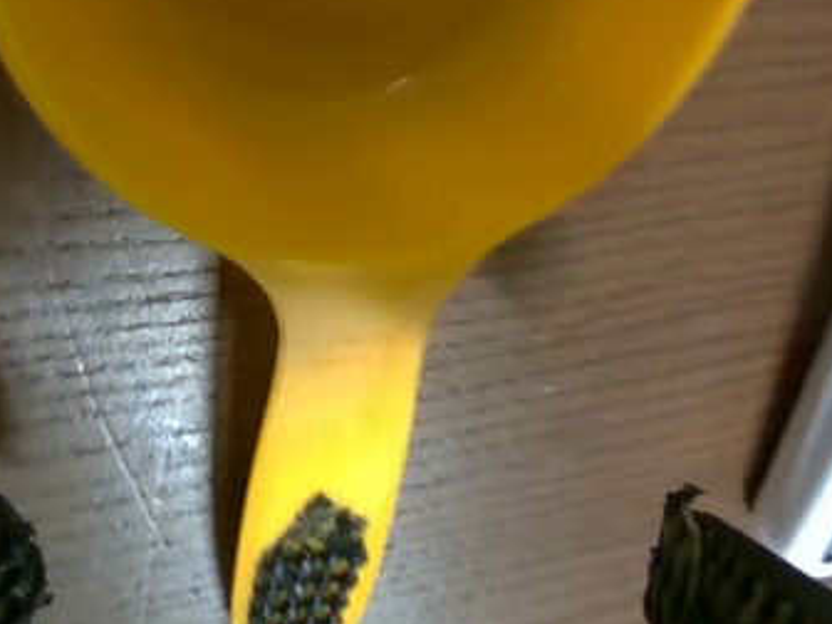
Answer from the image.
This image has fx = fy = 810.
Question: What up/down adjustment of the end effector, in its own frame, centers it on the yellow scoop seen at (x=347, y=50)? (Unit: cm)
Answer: 5.5cm up.

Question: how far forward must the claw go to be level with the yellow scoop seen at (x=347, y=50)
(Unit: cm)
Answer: 1.9cm.

